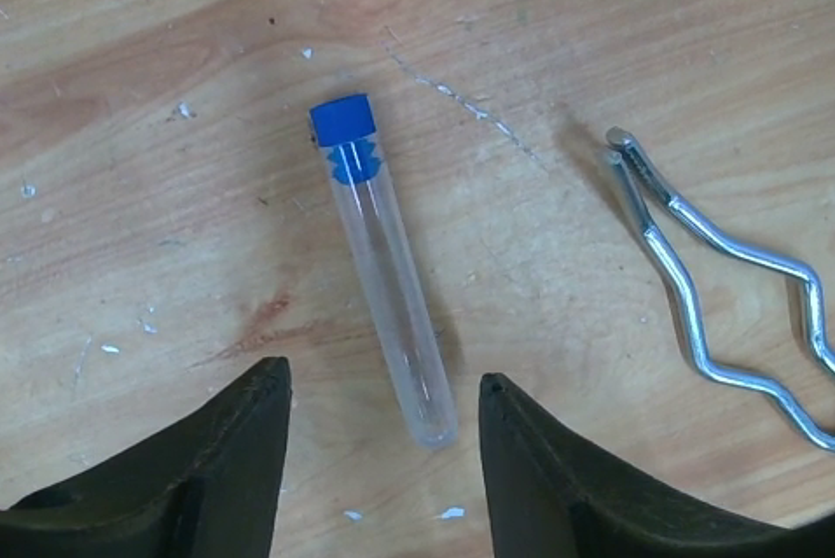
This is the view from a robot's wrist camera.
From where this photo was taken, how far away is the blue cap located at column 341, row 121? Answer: 14.0 centimeters.
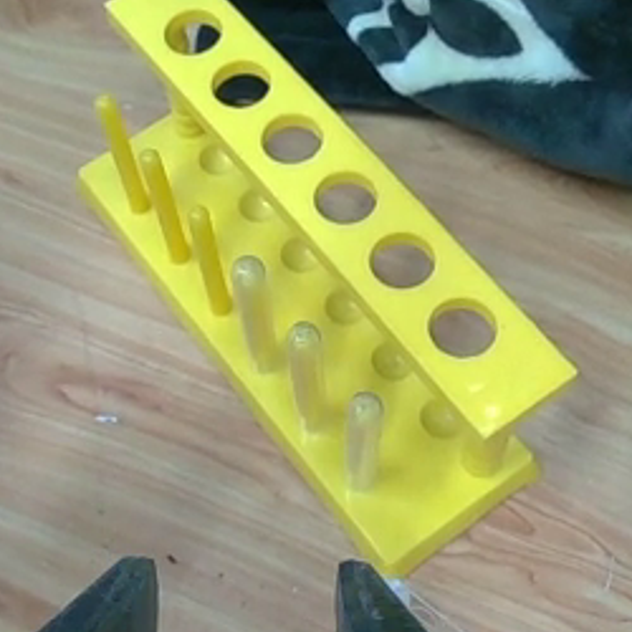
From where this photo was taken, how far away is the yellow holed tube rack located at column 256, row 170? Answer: 34.6 centimeters.
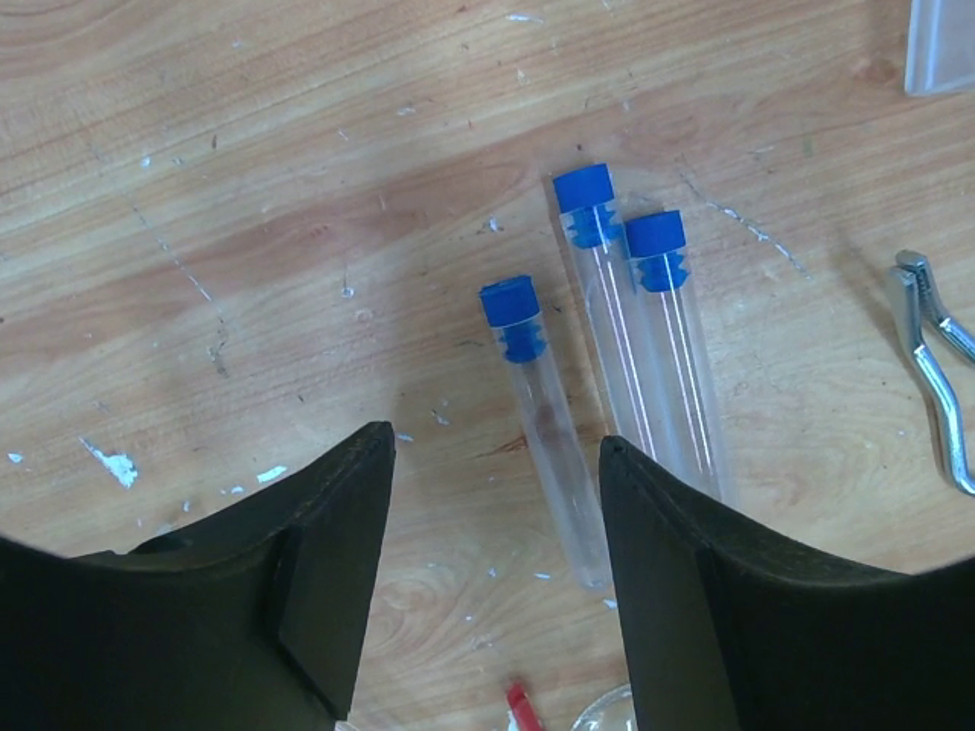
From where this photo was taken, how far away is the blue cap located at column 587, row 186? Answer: 13.1 centimeters.
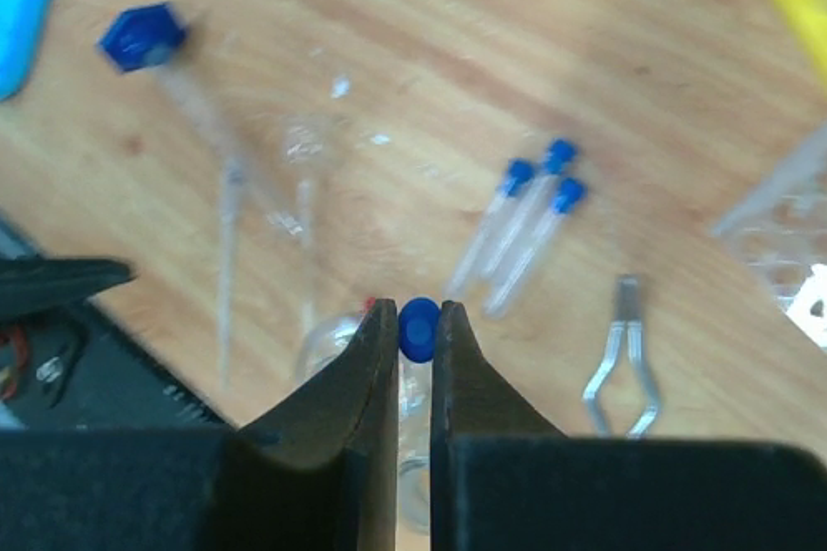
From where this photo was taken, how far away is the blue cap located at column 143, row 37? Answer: 39.9 centimeters.
